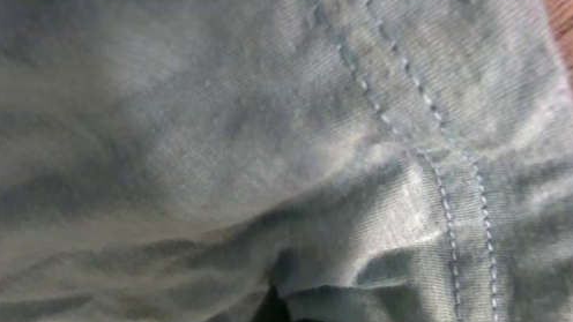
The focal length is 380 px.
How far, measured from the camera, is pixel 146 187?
74 millimetres

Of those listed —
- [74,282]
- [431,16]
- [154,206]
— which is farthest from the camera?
[74,282]

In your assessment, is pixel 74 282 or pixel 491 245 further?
pixel 74 282

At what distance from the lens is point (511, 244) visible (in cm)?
6.9

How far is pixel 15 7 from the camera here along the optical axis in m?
0.060

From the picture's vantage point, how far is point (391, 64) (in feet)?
0.185

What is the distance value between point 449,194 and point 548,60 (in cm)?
2.6

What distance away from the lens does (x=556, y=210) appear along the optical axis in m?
0.065

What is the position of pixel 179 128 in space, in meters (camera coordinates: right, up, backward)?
(-0.019, 0.006, -0.068)

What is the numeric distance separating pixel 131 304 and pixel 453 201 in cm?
8.5

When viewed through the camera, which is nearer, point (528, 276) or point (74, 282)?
point (528, 276)

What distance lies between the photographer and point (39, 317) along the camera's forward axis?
0.110 meters

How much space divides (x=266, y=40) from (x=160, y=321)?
83 millimetres

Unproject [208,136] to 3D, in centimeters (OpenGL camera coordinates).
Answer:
(-1.4, 0.4, -6.8)

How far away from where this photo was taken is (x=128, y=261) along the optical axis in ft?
0.299

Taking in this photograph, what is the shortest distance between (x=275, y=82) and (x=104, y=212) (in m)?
0.047

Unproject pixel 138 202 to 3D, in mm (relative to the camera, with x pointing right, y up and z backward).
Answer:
(-30, -8, -76)

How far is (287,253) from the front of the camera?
83mm

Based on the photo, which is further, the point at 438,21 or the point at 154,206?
the point at 154,206

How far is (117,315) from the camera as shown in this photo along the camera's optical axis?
0.104 m

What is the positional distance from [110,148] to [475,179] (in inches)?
2.70

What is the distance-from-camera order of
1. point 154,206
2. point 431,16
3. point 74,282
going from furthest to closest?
1. point 74,282
2. point 154,206
3. point 431,16

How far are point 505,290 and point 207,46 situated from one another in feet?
0.239
